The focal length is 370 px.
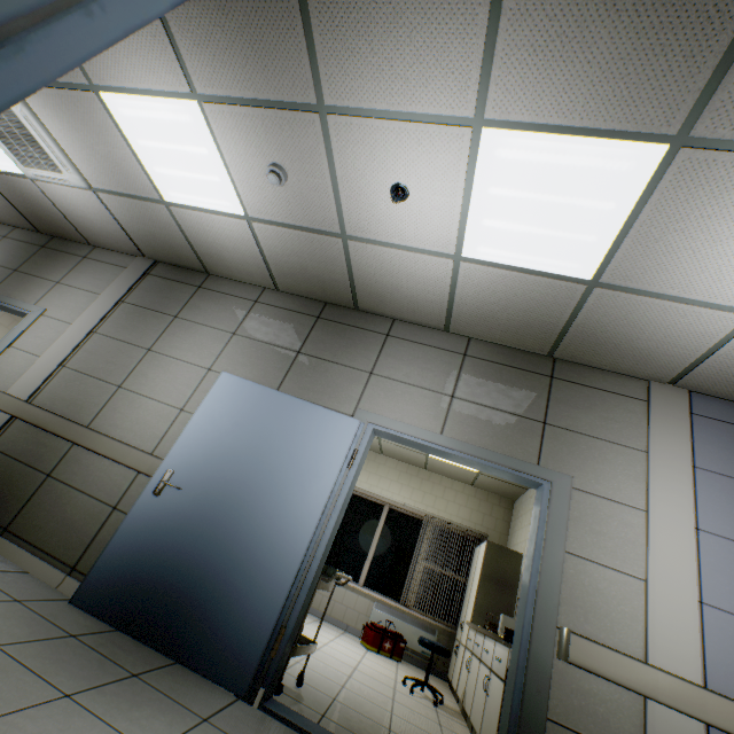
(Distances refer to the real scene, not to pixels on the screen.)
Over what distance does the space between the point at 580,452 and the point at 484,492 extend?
507 centimetres

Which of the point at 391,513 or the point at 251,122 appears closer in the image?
the point at 251,122

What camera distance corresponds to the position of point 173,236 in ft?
13.7

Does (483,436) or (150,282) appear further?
(150,282)

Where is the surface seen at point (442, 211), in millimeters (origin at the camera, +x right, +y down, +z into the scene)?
(545, -1127, 2662)

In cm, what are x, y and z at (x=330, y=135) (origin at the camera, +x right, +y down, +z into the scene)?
(-25, -157, 250)

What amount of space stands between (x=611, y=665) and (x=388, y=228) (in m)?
3.35

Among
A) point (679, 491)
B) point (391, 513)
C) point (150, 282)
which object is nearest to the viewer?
point (679, 491)

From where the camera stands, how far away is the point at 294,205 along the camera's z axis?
10.3 feet

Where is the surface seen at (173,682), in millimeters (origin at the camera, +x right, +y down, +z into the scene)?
(-1176, 1922, 2232)

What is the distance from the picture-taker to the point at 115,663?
216 centimetres

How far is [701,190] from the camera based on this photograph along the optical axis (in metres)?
1.98

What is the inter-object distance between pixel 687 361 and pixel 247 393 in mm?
3745

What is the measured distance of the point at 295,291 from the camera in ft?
13.8

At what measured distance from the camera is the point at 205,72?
2455mm

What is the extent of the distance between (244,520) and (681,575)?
3150 millimetres

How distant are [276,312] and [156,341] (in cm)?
137

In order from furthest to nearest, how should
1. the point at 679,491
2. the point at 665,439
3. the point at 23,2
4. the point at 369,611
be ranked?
1. the point at 369,611
2. the point at 665,439
3. the point at 679,491
4. the point at 23,2

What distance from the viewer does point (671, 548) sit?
2.61 metres

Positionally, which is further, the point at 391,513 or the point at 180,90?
the point at 391,513

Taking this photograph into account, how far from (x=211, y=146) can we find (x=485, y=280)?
2464mm

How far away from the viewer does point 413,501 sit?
772cm

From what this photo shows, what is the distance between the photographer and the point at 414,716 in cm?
362
